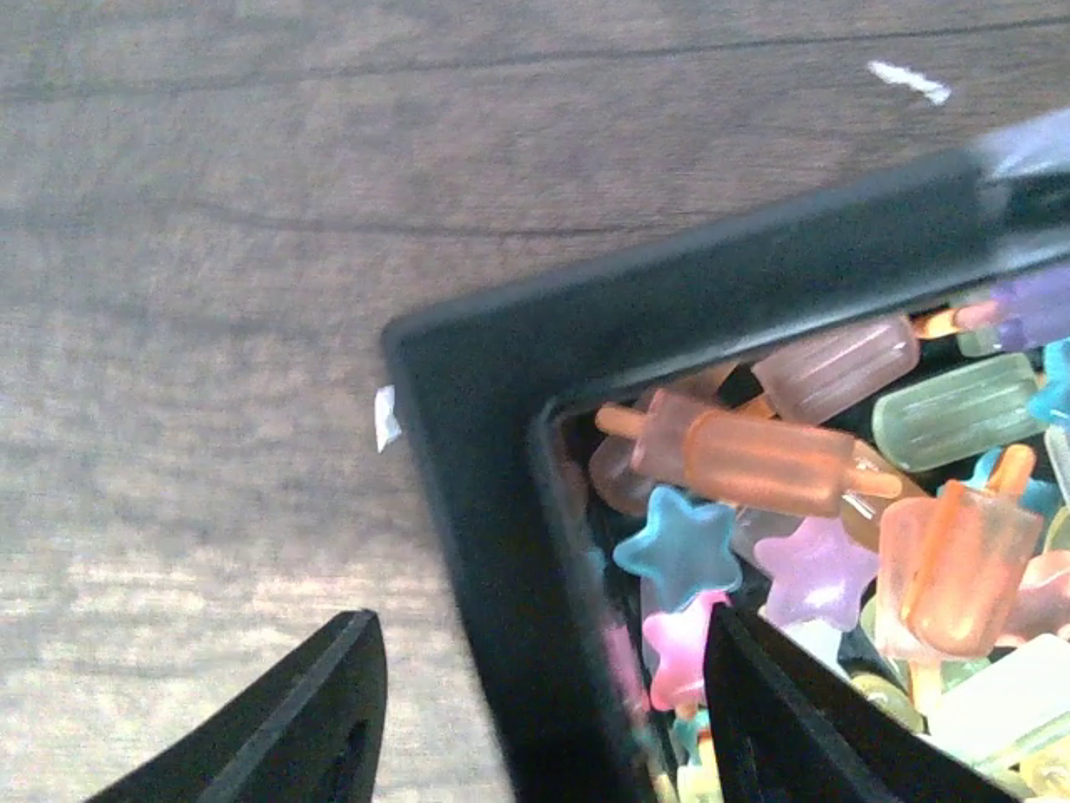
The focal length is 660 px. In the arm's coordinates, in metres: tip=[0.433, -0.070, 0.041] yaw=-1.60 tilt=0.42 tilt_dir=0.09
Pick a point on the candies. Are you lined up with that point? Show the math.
Candies: at (786, 485)
Going straight down, the gripper lands at: (554, 584)
Gap right in the image ≈ 0.039 m
Gap up in the image ≈ 0.021 m
Image right, in the arm's axes = (cos(yaw), sin(yaw)) = (cos(-1.60), sin(-1.60)) = (-0.029, -1.000)
Image up, in the arm's axes = (-sin(yaw), cos(yaw)) = (1.000, -0.029)
Move = gap right × image right + gap up × image up = 0.039 × (-0.029, -1.000) + 0.021 × (1.000, -0.029) = (0.020, -0.040) m
Goal = tip + move = (0.433, -0.070) + (0.020, -0.040) = (0.453, -0.110) m
Length of the move = √(0.020² + (-0.040)²) = 0.045 m
Lined up (within 0.02 m)? 0.045 ≥ 0.02, so no
